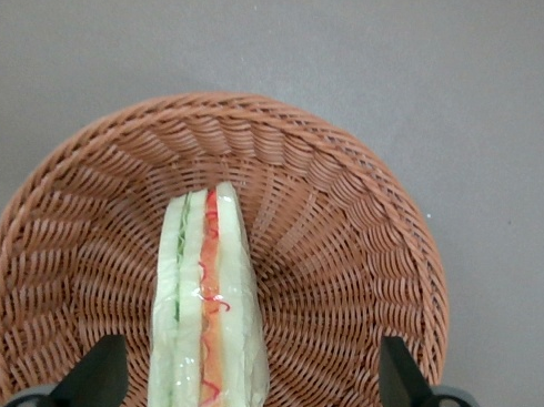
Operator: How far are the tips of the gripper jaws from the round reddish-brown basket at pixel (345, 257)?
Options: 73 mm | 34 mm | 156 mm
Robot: 156 mm
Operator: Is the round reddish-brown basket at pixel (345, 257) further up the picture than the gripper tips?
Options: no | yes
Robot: yes
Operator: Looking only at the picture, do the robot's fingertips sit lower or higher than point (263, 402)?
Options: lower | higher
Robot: higher
